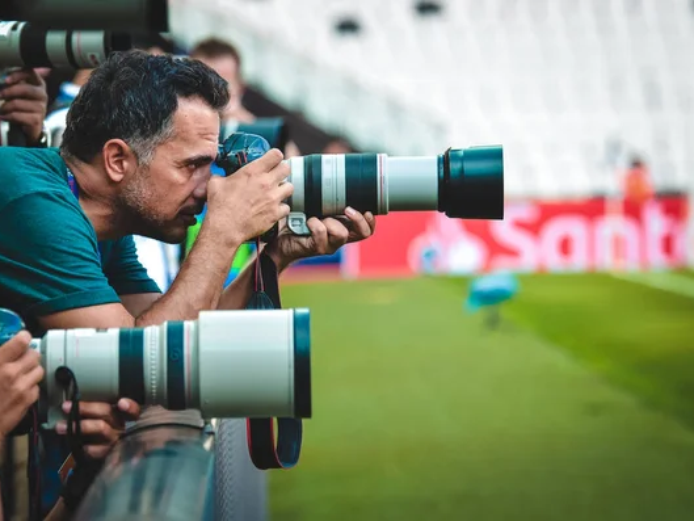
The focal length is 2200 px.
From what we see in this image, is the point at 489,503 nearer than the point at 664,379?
Yes

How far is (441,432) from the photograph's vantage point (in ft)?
38.3

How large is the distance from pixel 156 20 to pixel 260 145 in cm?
64

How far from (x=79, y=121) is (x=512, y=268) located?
27.1 m

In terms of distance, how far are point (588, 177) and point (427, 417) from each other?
28093mm

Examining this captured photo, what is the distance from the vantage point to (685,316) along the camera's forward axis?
20618 millimetres

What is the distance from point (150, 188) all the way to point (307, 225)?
371 mm

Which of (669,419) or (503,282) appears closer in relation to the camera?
(669,419)

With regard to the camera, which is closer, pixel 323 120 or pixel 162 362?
pixel 162 362

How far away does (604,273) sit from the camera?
29.8 meters

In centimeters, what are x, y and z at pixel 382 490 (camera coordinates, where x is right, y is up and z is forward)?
(15, -100, 956)

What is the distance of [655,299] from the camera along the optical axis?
925 inches

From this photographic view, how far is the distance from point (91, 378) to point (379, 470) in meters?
7.20

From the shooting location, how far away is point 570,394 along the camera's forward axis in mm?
13480

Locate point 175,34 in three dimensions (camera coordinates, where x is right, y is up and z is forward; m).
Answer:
(-2.85, 3.75, 36.59)

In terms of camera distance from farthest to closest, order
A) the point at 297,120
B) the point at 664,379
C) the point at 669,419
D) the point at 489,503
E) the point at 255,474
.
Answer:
the point at 297,120
the point at 664,379
the point at 669,419
the point at 489,503
the point at 255,474

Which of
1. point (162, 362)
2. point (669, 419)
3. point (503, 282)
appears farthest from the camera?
point (503, 282)

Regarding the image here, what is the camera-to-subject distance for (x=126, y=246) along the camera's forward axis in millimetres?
5053

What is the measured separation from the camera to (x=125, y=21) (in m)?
5.05

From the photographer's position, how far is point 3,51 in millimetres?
5424

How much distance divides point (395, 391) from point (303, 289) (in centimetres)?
1329

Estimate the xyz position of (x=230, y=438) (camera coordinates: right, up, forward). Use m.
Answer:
(-0.22, -0.34, 4.20)

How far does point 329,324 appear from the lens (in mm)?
20062
